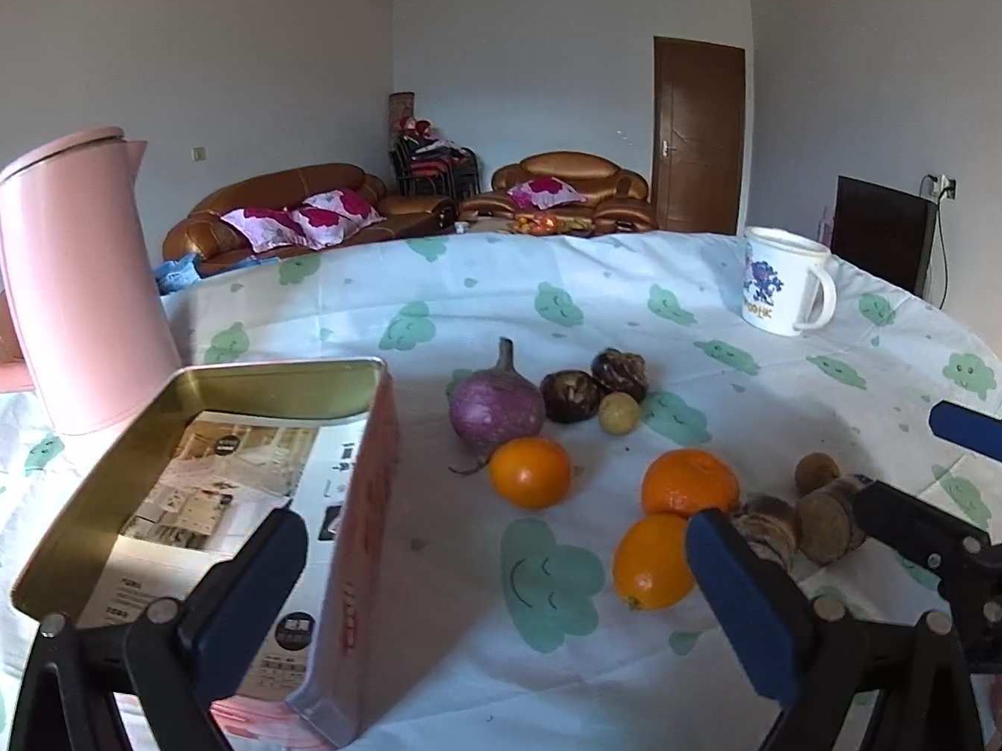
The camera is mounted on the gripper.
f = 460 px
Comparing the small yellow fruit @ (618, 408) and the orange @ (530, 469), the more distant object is the small yellow fruit.
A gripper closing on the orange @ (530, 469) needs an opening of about 4cm.
